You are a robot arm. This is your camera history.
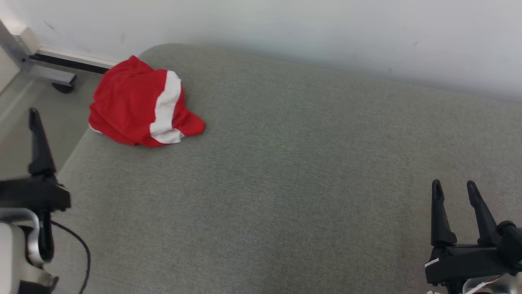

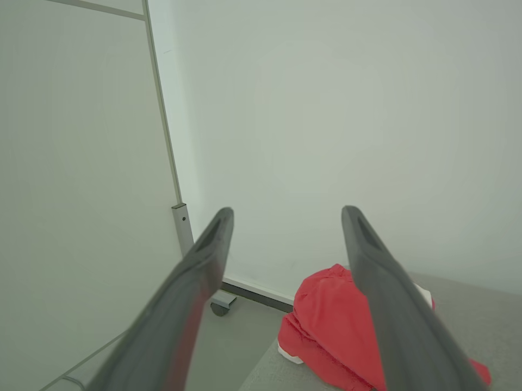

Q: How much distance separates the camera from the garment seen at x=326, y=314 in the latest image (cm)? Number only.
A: 33.7
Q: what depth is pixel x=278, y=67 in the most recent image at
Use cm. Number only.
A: 68.5
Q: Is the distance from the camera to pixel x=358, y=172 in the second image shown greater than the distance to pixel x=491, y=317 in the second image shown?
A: Yes.
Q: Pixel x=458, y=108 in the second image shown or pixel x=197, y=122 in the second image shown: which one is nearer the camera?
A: pixel x=458, y=108 in the second image shown
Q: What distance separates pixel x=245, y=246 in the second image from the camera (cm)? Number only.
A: 87.8
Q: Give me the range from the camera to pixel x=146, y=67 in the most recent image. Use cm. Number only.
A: 77.7
